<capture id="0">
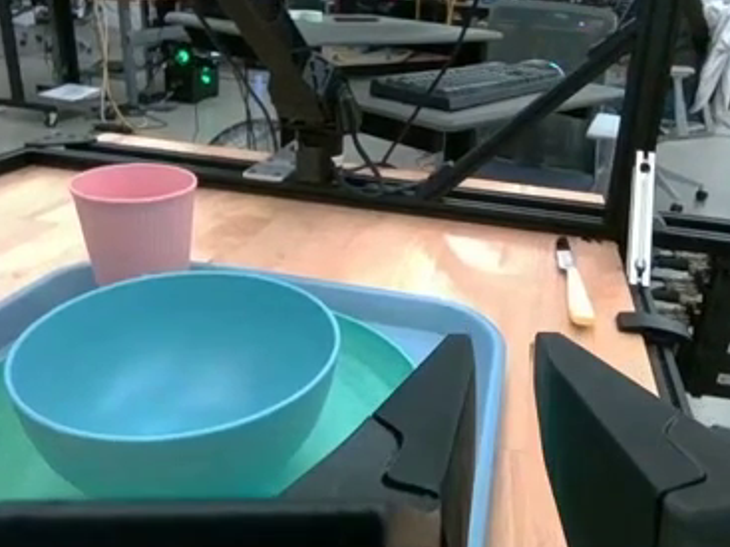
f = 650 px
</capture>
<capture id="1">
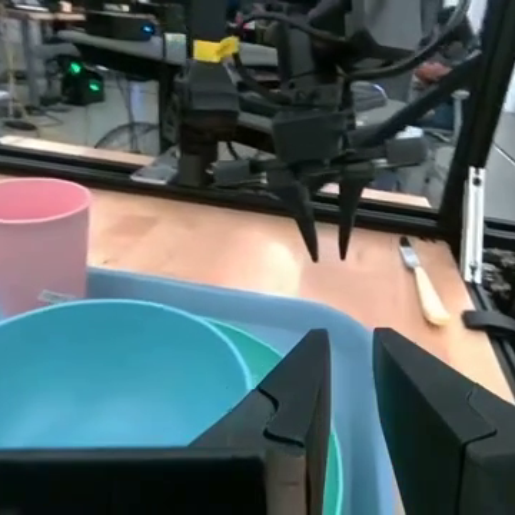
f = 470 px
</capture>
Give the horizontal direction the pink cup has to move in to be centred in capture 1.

right

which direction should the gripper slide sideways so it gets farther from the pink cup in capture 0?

right

